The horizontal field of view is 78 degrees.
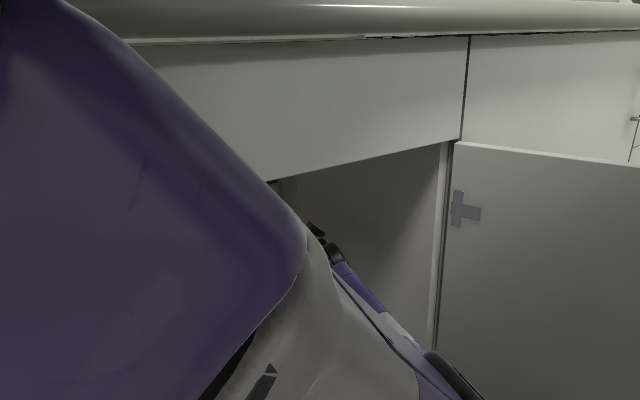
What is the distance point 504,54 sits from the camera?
59.2 centimetres

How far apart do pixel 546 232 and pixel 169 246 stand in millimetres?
568

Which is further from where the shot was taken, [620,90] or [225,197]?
[620,90]

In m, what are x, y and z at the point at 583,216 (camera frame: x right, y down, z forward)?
(0.327, 0.020, 0.495)

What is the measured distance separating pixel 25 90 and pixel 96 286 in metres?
0.029

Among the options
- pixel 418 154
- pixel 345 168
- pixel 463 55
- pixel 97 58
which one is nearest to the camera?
pixel 97 58

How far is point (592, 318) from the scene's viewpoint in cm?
52.2

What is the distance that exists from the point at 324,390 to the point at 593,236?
1.691 ft

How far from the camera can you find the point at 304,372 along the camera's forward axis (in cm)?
9.1

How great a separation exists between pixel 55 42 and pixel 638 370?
672 mm

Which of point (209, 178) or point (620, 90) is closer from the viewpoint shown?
point (209, 178)

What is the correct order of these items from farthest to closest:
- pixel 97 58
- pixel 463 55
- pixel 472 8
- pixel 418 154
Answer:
1. pixel 418 154
2. pixel 463 55
3. pixel 472 8
4. pixel 97 58

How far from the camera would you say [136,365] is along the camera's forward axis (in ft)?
0.217

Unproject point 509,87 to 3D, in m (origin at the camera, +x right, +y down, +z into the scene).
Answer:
(0.295, -0.175, 0.621)

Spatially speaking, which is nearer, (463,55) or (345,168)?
(463,55)

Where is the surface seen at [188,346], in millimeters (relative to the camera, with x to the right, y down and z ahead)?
(-23, 26, 71)

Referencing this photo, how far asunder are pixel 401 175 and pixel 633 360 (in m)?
0.399

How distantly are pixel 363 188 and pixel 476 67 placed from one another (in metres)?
0.309

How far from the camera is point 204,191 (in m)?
0.066

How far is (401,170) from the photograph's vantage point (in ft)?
2.249

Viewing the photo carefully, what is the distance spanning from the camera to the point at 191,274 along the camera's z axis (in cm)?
6.8

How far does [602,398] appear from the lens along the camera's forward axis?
54.4 cm

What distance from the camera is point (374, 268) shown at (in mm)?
819
